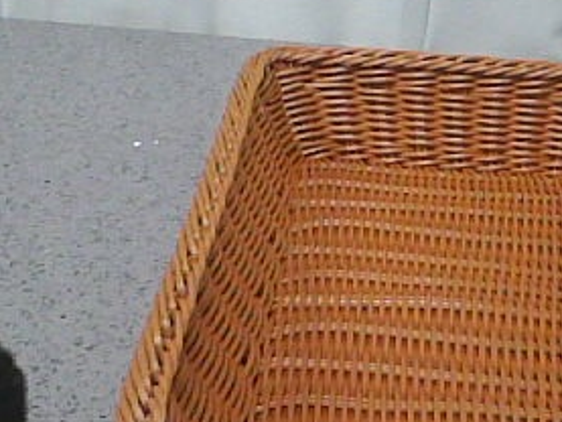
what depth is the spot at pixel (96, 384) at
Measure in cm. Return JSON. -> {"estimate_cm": 42.1}
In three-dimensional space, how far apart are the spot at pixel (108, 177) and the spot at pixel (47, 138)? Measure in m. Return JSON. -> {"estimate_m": 0.060}
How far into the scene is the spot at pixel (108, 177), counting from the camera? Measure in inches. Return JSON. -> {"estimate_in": 22.2}
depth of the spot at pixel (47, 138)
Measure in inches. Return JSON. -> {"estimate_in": 23.6}
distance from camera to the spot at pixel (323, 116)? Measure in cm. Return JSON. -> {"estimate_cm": 56.4}
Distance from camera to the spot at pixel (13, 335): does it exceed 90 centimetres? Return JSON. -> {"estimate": false}
